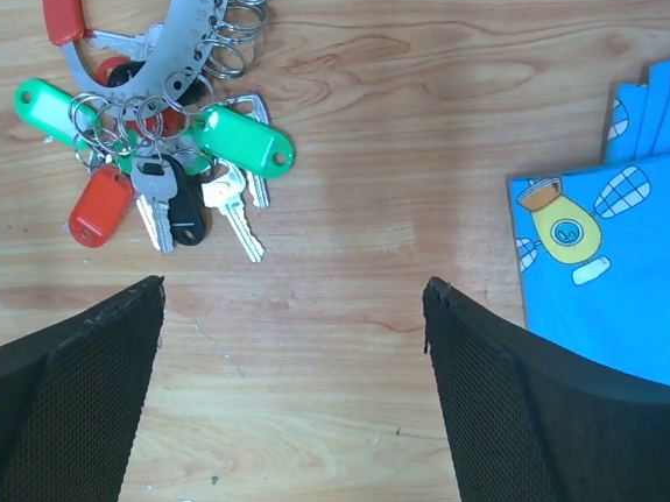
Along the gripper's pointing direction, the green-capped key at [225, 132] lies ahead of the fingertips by 0.095 m.
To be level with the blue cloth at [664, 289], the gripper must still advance 0.028 m.
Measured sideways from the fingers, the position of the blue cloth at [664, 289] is 0.148 m right.
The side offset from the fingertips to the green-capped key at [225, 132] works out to 0.033 m left.
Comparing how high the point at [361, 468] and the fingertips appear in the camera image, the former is lower.
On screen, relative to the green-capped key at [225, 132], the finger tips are lower.
